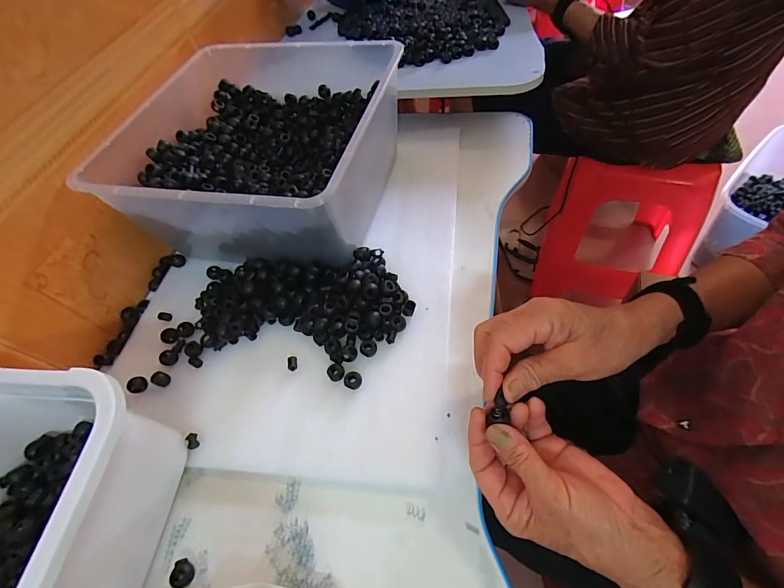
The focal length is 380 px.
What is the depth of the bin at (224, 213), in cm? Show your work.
Edge pixels: (72, 174), (391, 172)
Real size ≈ 41.2 cm
Size in the image = √((391 - 72)² + (174 - 172)²) = 319 px
Depth = focal length · real size / size in the image = 380 · 41.2 / 319 = 49.1 cm
